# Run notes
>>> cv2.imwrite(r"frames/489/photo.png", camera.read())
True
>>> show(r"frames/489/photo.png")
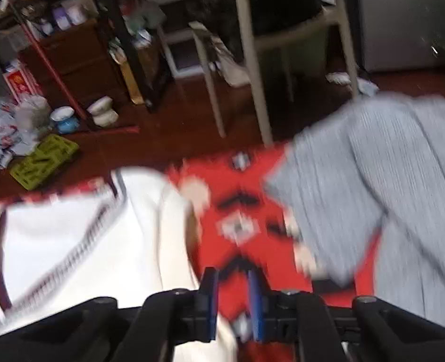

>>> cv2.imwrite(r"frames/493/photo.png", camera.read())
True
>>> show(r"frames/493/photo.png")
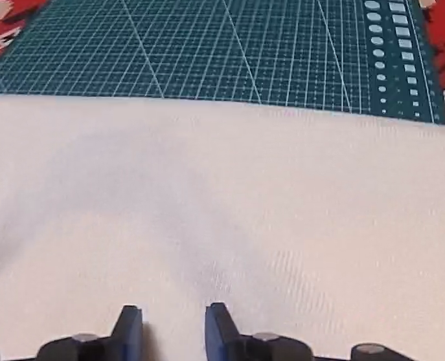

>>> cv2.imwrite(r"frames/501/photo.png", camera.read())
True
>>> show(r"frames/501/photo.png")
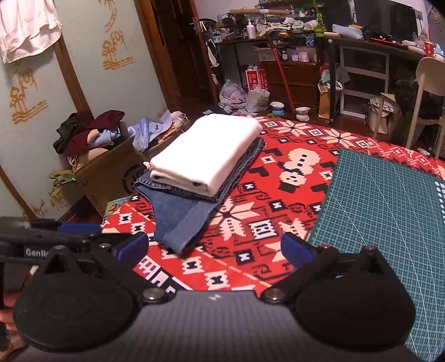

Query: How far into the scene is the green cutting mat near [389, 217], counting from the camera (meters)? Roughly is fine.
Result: 0.24 meters.
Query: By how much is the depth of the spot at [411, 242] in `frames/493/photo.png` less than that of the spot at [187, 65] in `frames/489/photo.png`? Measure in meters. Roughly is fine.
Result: 1.56 meters.
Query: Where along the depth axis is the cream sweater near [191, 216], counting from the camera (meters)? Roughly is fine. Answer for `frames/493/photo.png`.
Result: 0.20 meters.
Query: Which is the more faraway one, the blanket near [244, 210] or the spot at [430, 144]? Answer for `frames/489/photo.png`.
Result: The blanket near [244, 210].
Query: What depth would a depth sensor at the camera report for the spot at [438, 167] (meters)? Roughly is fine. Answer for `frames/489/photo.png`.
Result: 0.21 meters.
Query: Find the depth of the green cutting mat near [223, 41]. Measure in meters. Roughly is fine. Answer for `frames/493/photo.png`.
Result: 0.30 meters.
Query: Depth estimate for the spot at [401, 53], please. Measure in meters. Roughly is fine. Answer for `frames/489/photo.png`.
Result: 1.22 meters.
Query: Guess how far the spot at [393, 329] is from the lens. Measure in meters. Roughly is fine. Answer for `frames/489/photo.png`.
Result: 0.07 meters.
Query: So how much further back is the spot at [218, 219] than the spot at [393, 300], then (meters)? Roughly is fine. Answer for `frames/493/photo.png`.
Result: 0.03 meters.
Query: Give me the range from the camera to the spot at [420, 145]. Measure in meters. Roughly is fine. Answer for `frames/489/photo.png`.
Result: 0.22 meters.
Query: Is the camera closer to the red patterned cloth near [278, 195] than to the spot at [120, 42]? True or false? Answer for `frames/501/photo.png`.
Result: True.
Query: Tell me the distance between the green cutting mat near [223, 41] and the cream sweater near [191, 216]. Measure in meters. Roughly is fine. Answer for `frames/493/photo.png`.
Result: 0.15 meters.
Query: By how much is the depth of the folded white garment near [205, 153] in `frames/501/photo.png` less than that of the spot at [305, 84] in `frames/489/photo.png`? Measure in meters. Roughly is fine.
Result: 1.03 meters.
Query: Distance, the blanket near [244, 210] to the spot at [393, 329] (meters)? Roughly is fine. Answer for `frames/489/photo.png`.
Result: 0.22 meters.
